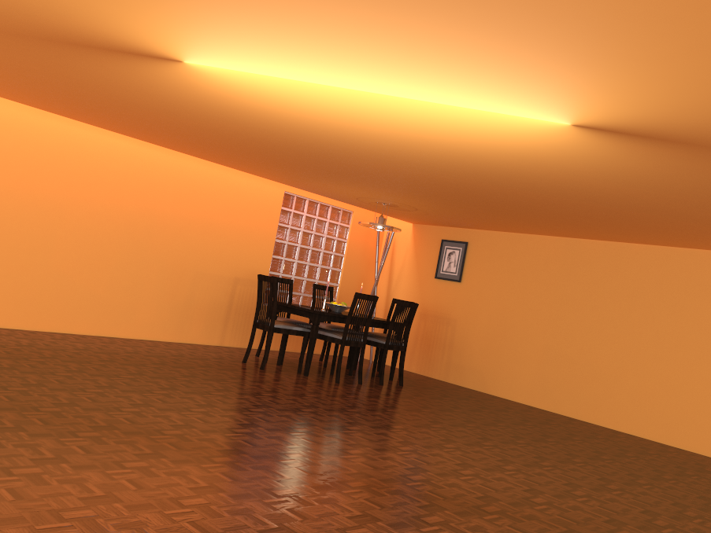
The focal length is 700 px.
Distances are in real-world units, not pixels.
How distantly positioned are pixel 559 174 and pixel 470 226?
340cm

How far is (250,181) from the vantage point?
712 cm

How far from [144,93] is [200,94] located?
0.43m

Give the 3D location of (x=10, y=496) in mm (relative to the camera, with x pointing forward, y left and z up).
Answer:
(2171, 1079, -721)

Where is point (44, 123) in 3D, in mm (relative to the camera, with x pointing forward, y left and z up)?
(5613, 2512, 1161)

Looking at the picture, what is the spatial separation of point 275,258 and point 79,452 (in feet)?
15.8

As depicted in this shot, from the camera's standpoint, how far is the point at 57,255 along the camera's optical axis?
5.80 m

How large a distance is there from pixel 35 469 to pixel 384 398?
347 cm

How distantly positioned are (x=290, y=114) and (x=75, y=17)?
1290 millimetres

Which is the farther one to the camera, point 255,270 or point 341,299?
point 341,299

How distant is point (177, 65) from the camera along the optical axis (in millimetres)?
3273

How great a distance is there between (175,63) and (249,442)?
6.05 ft

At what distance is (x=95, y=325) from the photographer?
6.11 m

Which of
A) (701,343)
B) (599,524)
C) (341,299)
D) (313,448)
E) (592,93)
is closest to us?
(592,93)

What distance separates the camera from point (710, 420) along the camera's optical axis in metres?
5.83

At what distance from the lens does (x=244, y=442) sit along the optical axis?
3395 mm

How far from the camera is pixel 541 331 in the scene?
276 inches

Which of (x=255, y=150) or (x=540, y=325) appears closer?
(x=255, y=150)

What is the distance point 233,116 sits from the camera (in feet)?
13.7

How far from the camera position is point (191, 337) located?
22.4 ft

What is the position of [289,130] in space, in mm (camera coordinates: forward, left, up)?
(4267, 405, 835)

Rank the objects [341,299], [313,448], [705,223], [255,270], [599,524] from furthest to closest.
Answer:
1. [341,299]
2. [255,270]
3. [705,223]
4. [313,448]
5. [599,524]

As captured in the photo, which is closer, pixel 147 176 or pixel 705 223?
pixel 705 223
